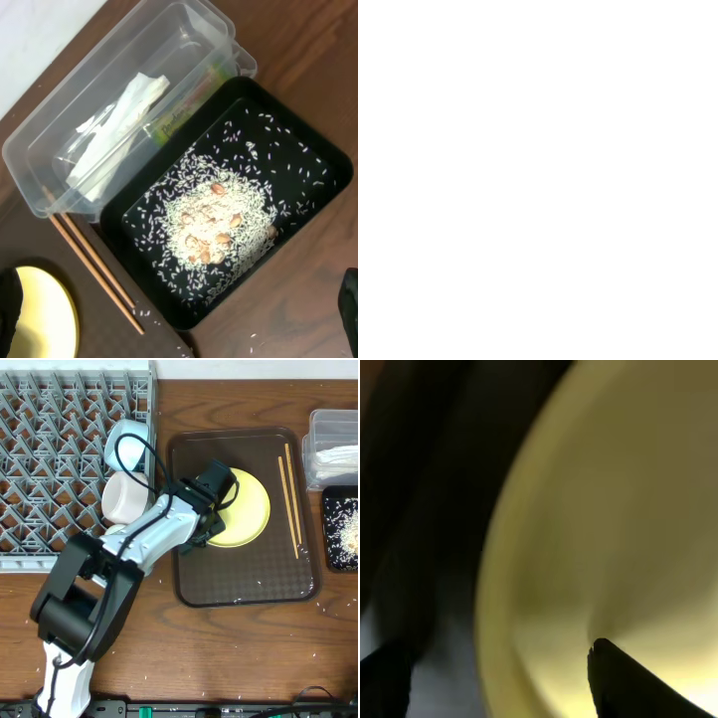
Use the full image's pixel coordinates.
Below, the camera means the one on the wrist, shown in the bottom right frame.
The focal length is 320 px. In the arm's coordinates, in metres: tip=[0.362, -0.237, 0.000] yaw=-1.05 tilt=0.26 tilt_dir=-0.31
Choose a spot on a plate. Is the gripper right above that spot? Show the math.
Plate: at (658, 509)
Going straight down, the gripper lands at: (496, 649)
Error right in the image ≈ 0.049 m
Error up in the image ≈ 0.041 m
Image right, in the arm's axes = (cos(yaw), sin(yaw)) = (cos(-1.05), sin(-1.05)) = (0.498, -0.867)
Image up, in the arm's axes = (-sin(yaw), cos(yaw)) = (0.867, 0.498)
Move = error right * image right + error up * image up = 0.049 * (0.498, -0.867) + 0.041 * (0.867, 0.498) = (0.060, -0.022) m
Target = tip + move = (0.362, -0.237) + (0.060, -0.022) = (0.422, -0.259) m
Distance to move = sqrt(0.060^2 + (-0.022)^2) = 0.064 m
Lined up (within 0.02 m)? 0.064 >= 0.02, so no
